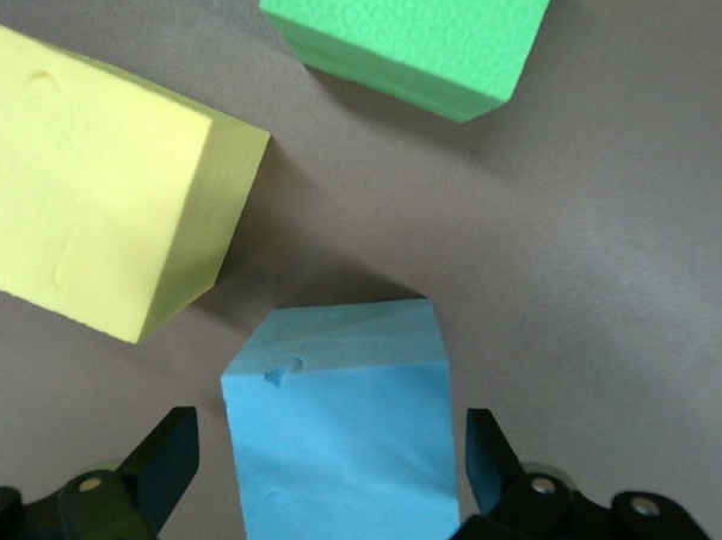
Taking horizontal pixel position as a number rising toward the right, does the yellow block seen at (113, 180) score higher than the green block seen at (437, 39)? no
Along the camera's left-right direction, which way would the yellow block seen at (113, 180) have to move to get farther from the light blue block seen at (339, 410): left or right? left
